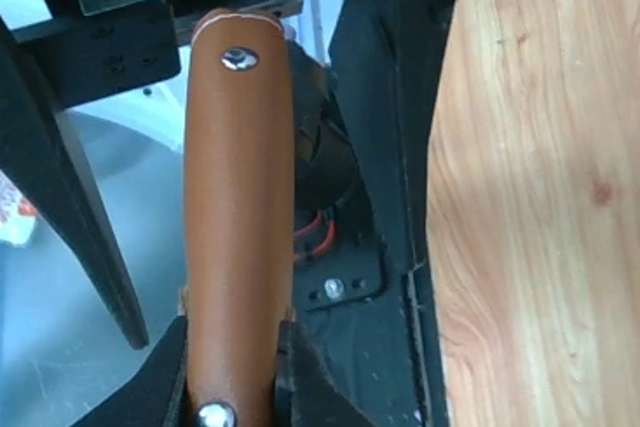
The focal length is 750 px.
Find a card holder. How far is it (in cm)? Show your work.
Pixel: (238, 225)
Edge pixels: (188, 316), (291, 317)
Size in the image = √((291 − 188)² + (317 − 316)²) = 103 px
Physical size ≈ 1.6 cm
Distance from the camera = focal length × physical size ÷ size in the image = 750 × 1.6 ÷ 103 = 11.7 cm
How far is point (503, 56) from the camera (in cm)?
52.2
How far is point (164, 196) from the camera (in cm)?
67.3
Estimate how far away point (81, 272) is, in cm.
70.9
